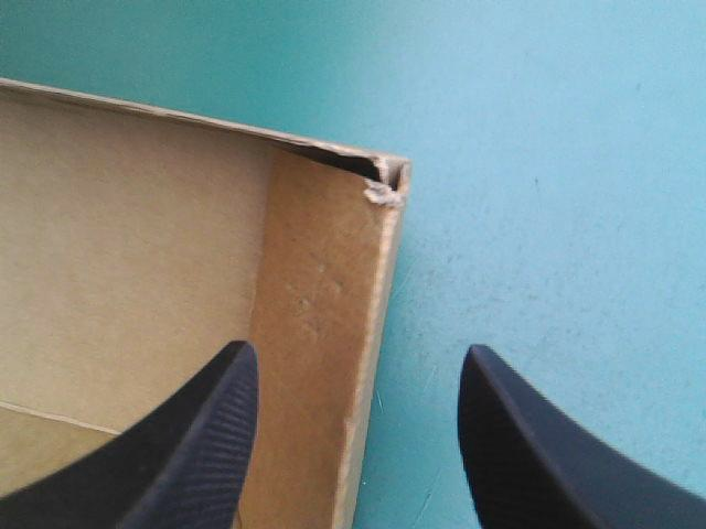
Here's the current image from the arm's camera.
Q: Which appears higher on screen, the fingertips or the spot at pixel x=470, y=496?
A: The fingertips
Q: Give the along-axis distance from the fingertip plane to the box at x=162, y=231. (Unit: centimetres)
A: 19.2 centimetres
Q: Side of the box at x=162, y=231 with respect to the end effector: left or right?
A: Left
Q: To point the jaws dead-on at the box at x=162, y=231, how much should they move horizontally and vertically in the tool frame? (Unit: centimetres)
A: 11.0 centimetres to the left, 3.4 centimetres down
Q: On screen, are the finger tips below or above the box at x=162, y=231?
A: Below
